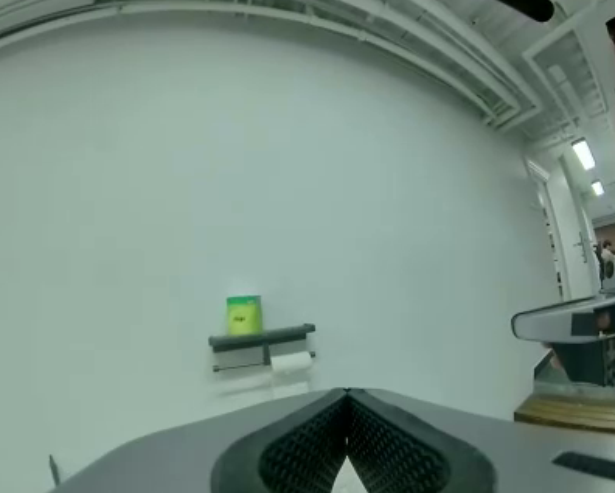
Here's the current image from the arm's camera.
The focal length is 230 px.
Question: how far between the white toilet paper roll seen at (289, 363) and the green pack seen at (243, 313)
[centimetres]
Answer: 19 centimetres

Question: how far between the spot at pixel (489, 319) and the spot at pixel (284, 279)
[centimetres]
Answer: 121 centimetres

Question: how far between the spot at pixel (160, 176) and the dark shelf-type holder seen at (263, 339)
[centimetres]
Answer: 63 centimetres

Question: how far between the spot at pixel (503, 349) and the spot at pixel (173, 87)
[centimetres]
Answer: 220 centimetres

Question: how far between the spot at pixel (368, 73) and the spot at pixel (468, 185)
[centimetres]
Answer: 95 centimetres

Question: Camera-wise, the spot at pixel (284, 279) or the green pack seen at (243, 313), which is closer?
Answer: the green pack seen at (243, 313)

Question: What's the distance from my viewpoint to the white toilet paper roll seen at (289, 363) in centimetres?
Answer: 61 centimetres

Question: Give me the range from the camera to the dark shelf-type holder seen at (263, 339). [centimetres]
Answer: 62 centimetres

